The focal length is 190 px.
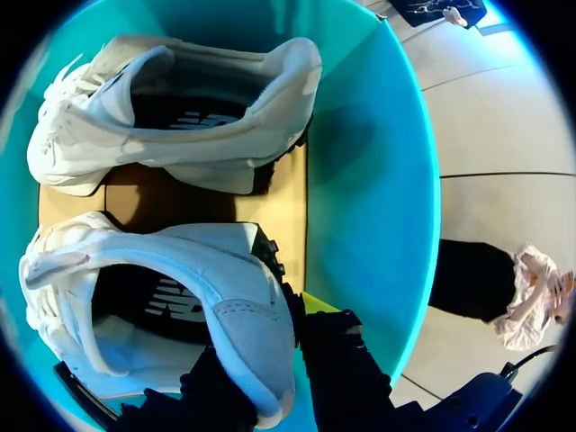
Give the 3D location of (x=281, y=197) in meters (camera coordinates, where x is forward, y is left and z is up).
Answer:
(0.185, 0.005, 0.022)

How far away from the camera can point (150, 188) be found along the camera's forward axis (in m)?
0.140

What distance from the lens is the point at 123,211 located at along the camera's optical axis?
5.11 inches

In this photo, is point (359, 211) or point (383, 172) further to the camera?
point (359, 211)

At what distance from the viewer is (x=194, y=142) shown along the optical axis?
0.246 ft

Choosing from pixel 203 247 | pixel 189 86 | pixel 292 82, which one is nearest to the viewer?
pixel 292 82

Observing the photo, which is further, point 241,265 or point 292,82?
point 241,265

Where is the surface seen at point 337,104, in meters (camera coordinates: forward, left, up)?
(0.136, -0.044, 0.098)

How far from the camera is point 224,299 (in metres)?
0.062

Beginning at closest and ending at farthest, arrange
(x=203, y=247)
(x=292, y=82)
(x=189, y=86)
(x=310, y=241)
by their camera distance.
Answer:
(x=292, y=82) < (x=203, y=247) < (x=189, y=86) < (x=310, y=241)

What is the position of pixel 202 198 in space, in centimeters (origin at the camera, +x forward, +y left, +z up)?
(15.9, 7.6, 2.0)

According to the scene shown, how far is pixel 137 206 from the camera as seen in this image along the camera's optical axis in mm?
136

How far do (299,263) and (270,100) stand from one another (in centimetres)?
16.0

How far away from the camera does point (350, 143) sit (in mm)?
127

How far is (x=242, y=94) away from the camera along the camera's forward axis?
0.118 metres

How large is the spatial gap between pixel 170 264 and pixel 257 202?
0.384ft

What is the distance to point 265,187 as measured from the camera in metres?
0.179

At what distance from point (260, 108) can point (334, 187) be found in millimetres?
97

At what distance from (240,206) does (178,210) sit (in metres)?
0.058

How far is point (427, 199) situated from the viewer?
0.244 feet

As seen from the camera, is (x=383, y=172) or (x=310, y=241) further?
(x=310, y=241)

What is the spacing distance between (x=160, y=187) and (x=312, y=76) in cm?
15.2

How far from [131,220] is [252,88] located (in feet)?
0.503
